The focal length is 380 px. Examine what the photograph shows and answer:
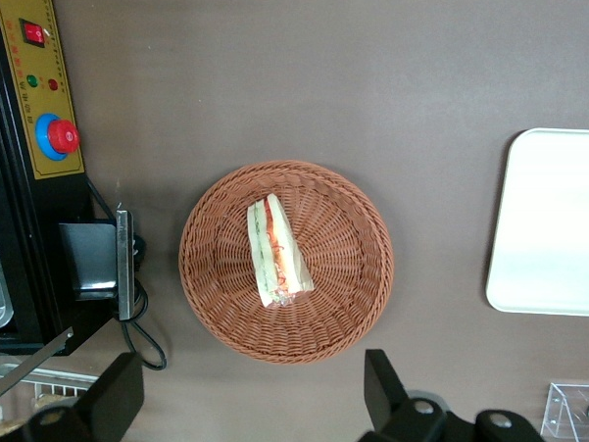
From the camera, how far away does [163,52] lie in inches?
20.49

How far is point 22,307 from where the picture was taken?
1.516 feet

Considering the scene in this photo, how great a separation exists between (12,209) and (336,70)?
0.426 m

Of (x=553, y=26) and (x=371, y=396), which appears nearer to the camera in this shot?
(x=371, y=396)

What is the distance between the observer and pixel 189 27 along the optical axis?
1.678 feet

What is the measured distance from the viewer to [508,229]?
0.535 m

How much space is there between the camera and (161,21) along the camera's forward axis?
20.16 inches

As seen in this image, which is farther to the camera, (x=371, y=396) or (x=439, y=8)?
(x=439, y=8)

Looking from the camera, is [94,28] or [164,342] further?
[164,342]

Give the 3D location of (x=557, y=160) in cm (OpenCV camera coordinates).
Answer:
(35.9, -8.3, 51.0)

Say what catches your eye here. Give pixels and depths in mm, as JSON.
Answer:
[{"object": "sandwich", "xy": [274, 252], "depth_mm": 473}, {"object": "black control box", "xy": [45, 107], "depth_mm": 477}, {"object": "cream tray", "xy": [556, 224], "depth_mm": 529}, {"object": "round reddish-brown wicker basket", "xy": [350, 283], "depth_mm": 559}]

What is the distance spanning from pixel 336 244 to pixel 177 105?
29.6 centimetres

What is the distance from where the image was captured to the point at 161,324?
61.5 centimetres

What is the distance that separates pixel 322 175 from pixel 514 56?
294mm

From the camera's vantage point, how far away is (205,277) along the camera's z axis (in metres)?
0.557

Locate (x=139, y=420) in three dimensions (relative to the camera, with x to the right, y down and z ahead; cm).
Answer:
(-27.2, 35.1, 66.1)

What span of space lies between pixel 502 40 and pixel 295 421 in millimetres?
653

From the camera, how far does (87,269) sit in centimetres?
53.2
